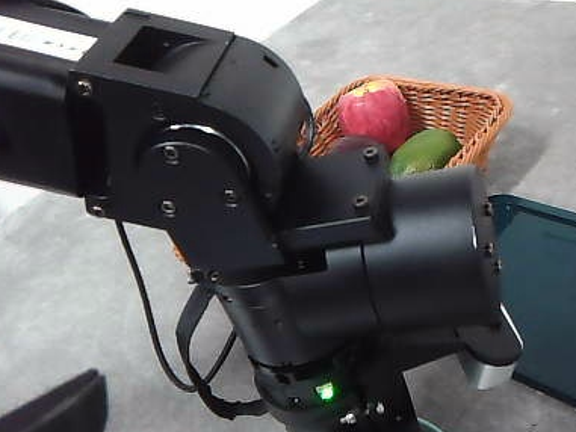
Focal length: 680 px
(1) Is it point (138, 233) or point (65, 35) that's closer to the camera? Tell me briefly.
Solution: Point (65, 35) is closest.
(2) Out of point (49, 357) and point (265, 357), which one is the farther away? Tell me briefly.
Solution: Point (49, 357) is more distant.
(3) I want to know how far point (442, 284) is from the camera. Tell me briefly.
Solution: Somewhere near 9.5 inches.
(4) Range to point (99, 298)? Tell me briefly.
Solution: About 26.7 inches.
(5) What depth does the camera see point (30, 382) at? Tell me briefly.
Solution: That's 24.2 inches.
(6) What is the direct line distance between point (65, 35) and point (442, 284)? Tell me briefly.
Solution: It's about 6.1 inches.
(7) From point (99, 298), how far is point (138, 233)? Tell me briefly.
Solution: I get 3.6 inches.
